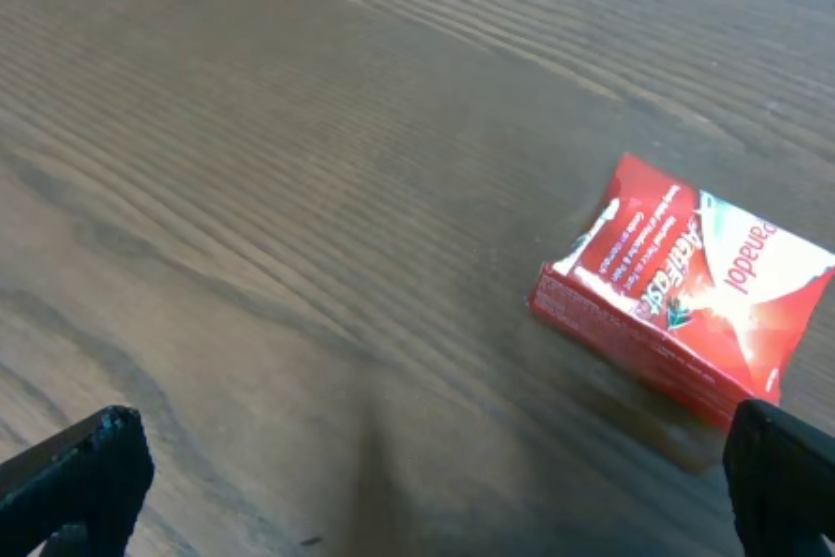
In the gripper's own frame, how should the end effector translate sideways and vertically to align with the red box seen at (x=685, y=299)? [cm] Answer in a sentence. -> To center the red box seen at (x=685, y=299) on the tool axis, the gripper moves 8.8 centimeters to the right and 4.0 centimeters down.
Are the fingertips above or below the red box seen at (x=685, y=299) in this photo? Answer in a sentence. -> In the photo, the fingertips are below the red box seen at (x=685, y=299).
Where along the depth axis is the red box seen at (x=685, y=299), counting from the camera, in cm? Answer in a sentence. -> The red box seen at (x=685, y=299) has a depth from the camera of 20.1 centimeters.
